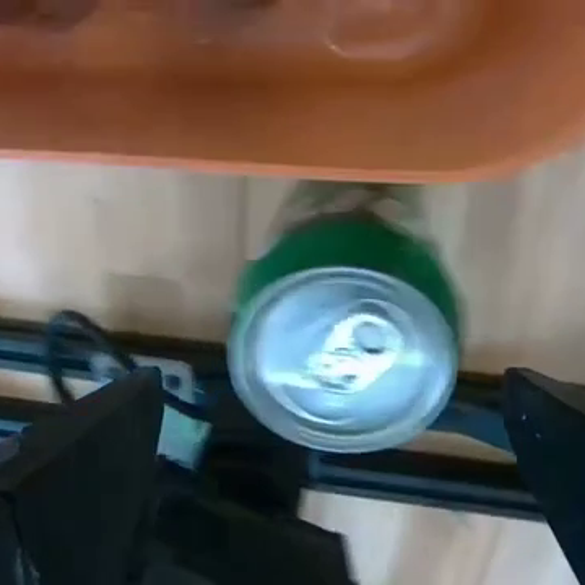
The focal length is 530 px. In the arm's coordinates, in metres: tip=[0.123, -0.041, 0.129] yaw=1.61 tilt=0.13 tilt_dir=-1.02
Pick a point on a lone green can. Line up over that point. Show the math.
Lone green can: pixel (343, 345)
Spot straight below the gripper: (338, 342)
Gap right in the image ≈ 0.001 m
Gap up in the image ≈ -0.001 m
Image right, in the arm's axes = (cos(yaw), sin(yaw)) = (cos(1.61), sin(1.61)) = (-0.039, 0.999)
Image up, in the arm's axes = (-sin(yaw), cos(yaw)) = (-0.999, -0.039)
Move = gap right × image right + gap up × image up = 0.001 × (-0.039, 0.999) + (-0.001) × (-0.999, -0.039) = (0.001, 0.001) m
Goal = tip + move = (0.123, -0.041) + (0.001, 0.001) = (0.124, -0.040) m
Distance to move = √(0.001² + 0.001²) = 0.001 m
Lined up before the move (within 0.02 m)? 0.001 < 0.02, so yes
